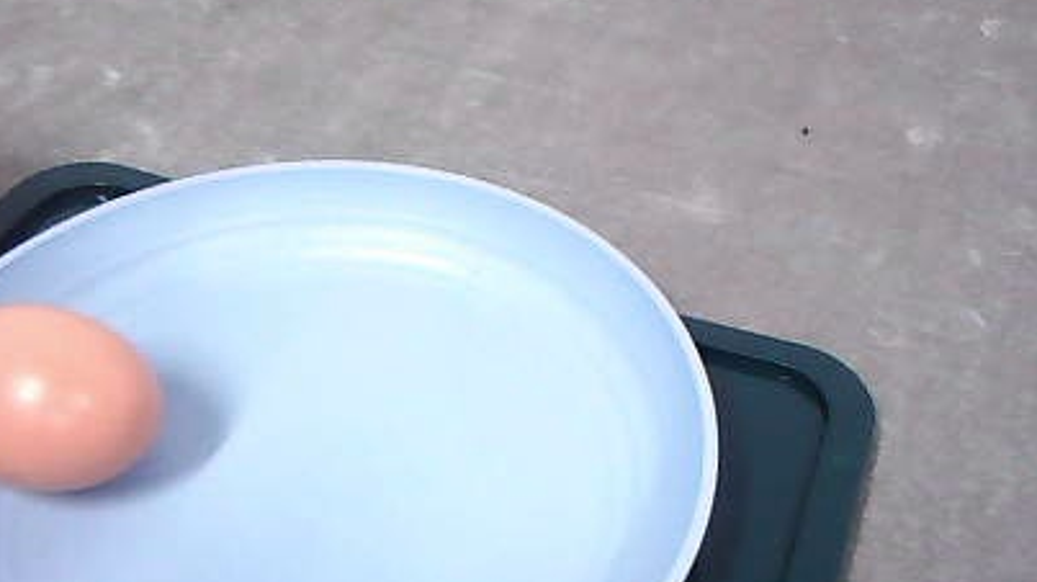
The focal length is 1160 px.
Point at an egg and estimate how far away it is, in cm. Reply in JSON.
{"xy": [39, 397], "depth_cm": 25.8}
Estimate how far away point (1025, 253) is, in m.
0.37
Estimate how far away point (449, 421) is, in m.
0.30
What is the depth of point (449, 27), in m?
0.45
